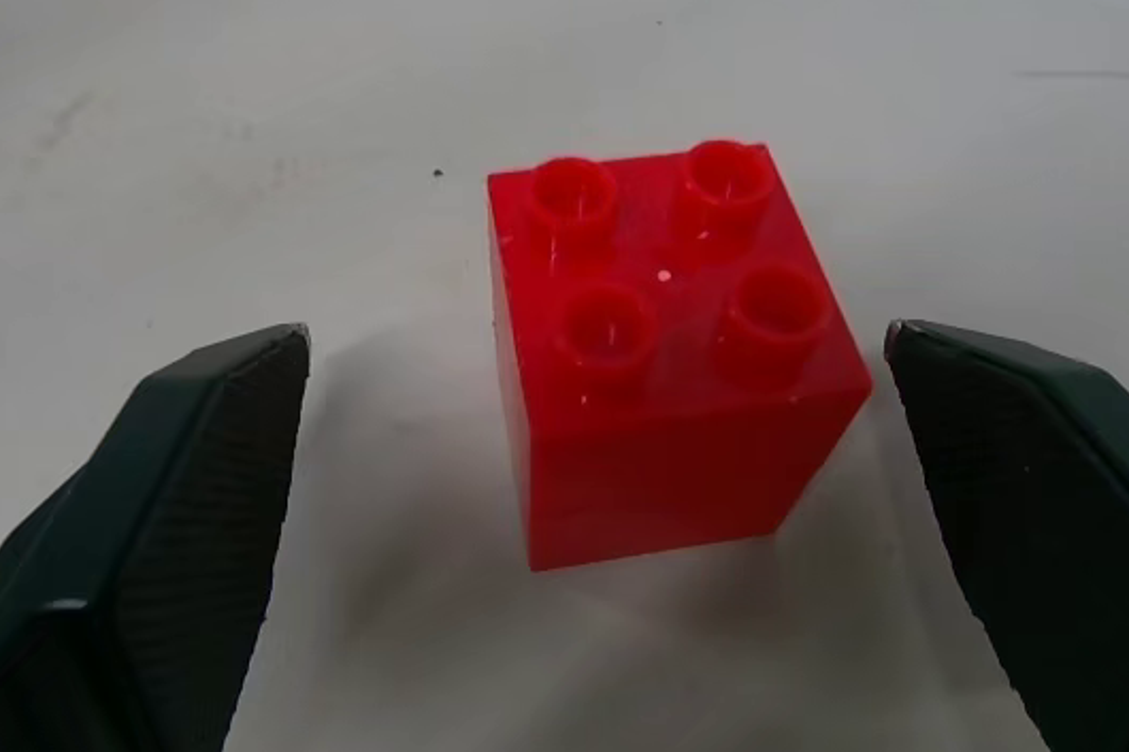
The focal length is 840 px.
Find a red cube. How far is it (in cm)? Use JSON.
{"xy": [684, 371], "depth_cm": 8.2}
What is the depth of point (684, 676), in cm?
9.5
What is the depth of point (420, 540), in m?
0.102
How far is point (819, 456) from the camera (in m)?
0.091
